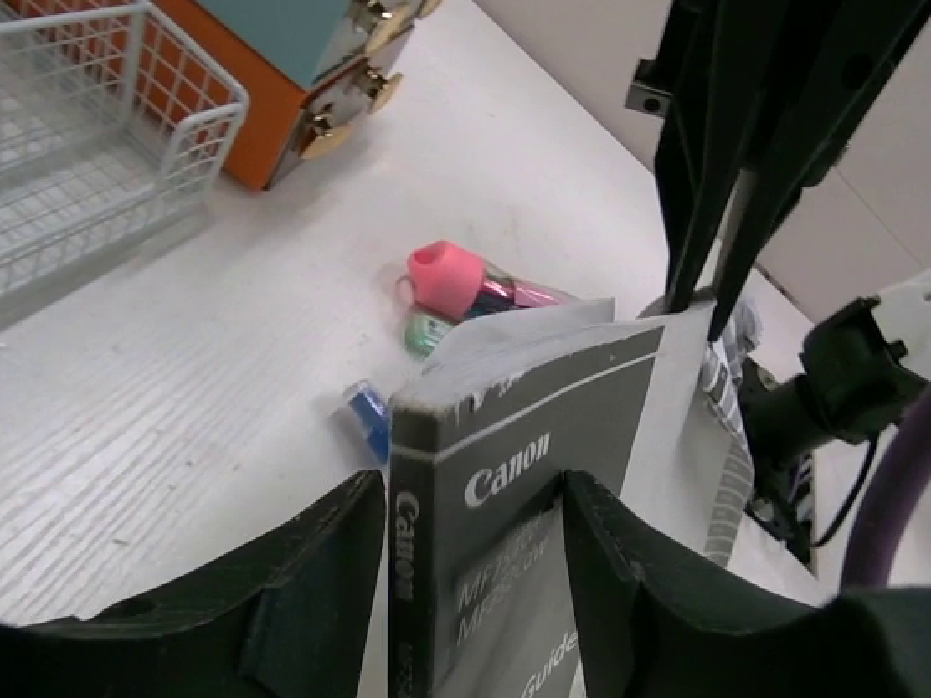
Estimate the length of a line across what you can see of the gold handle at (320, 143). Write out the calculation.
True size ≈ 2.5 cm
Opposite edges: (313, 158), (332, 121)
Size in the image = √((332 − 313)² + (158 − 121)²) = 42 px
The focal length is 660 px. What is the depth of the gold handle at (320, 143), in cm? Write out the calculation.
Depth = focal length × true size ÷ size in the image = 660 × 2.5 ÷ 42 = 39.3 cm
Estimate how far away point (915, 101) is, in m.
0.651
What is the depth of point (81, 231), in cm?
30.7
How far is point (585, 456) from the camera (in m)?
0.153
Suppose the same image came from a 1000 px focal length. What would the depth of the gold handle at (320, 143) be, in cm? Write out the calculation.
Depth = focal length × true size ÷ size in the image = 1000 × 2.5 ÷ 42 = 59.5 cm
